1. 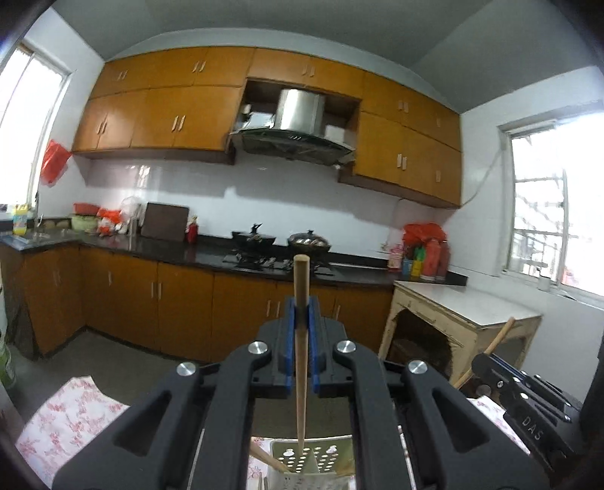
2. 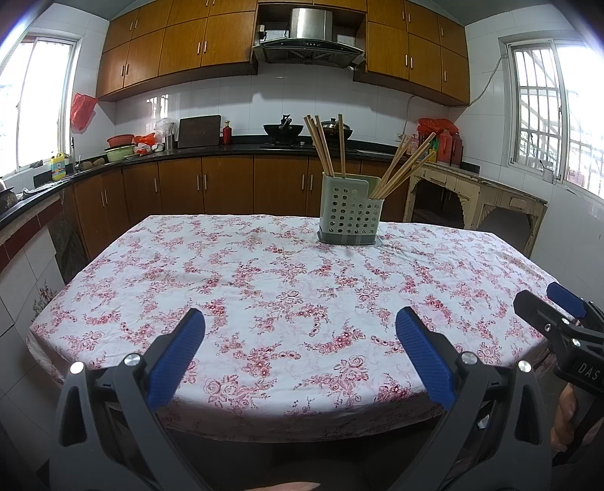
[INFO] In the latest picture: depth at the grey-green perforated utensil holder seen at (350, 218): 0.5 m
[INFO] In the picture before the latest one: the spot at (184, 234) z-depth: 1.7 m
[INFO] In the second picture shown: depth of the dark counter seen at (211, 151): 1.4 m
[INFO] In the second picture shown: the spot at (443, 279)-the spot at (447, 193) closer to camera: The spot at (443, 279)
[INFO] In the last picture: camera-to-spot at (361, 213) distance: 0.5 m
